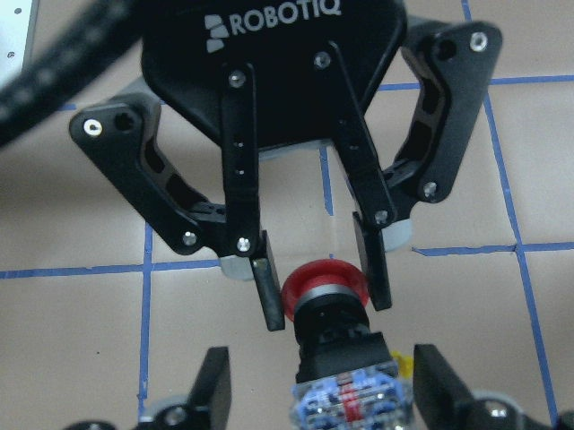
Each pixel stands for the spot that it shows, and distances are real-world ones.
The estimated distance from point (418,348) to point (216,407) is 2.8 inches.
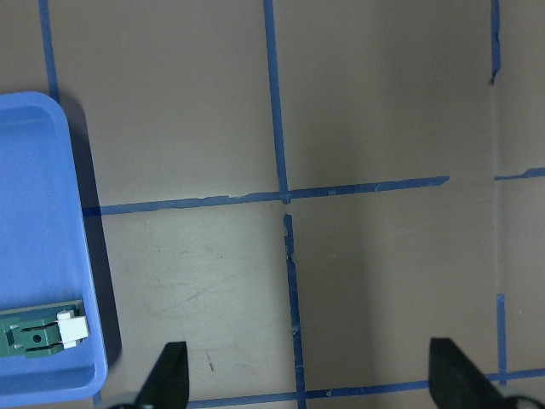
The estimated distance from point (456,139) to point (2,311) is 21.4 inches.
